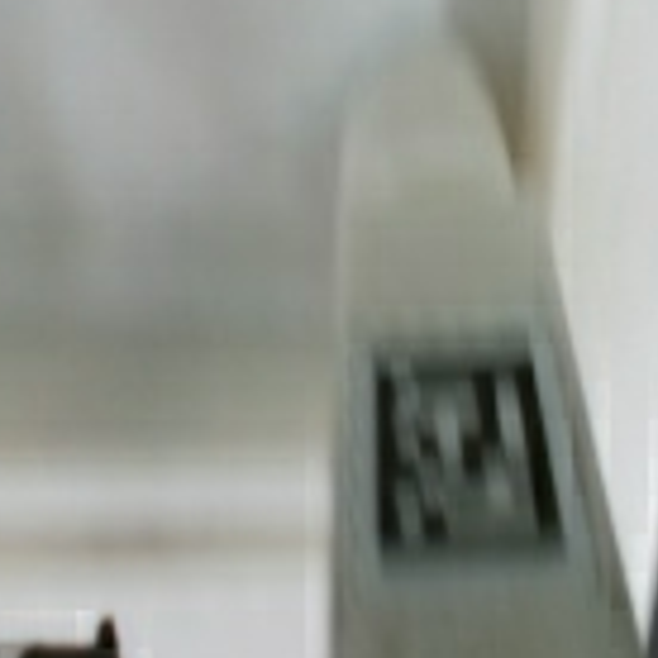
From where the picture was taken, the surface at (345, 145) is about 5.6 in away.
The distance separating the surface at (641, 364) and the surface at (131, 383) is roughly 3.9 in.
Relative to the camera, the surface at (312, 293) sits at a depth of 6.3 in.
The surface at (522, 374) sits 3.7 in from the camera.
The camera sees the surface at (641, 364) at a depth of 5.2 in.
